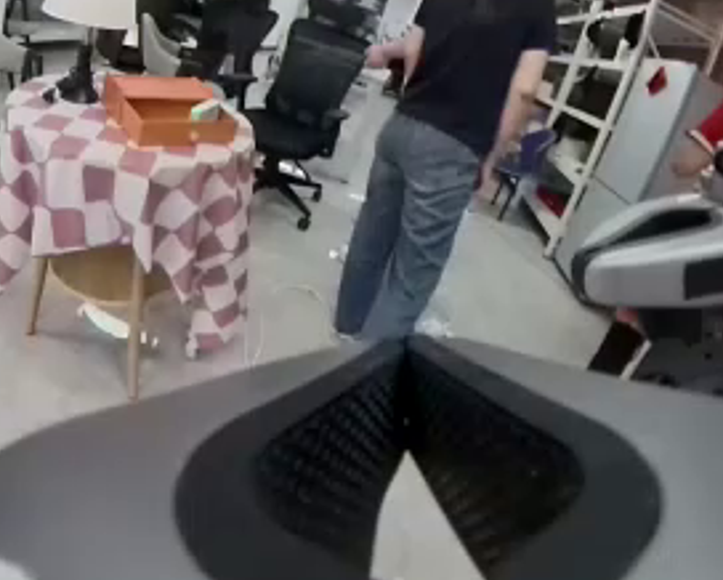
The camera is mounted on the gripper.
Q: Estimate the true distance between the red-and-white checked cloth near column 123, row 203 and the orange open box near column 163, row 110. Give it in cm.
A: 27.3 cm
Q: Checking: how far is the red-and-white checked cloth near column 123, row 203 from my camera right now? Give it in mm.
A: Looks like 710 mm.
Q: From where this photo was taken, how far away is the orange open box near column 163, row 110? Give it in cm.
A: Somewhere near 82.1 cm.
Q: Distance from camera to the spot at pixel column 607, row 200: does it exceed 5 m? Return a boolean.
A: false
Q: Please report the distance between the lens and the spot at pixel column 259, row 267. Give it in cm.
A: I'd estimate 173.1 cm.
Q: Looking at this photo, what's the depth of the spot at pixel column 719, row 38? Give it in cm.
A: Maybe 172.4 cm.
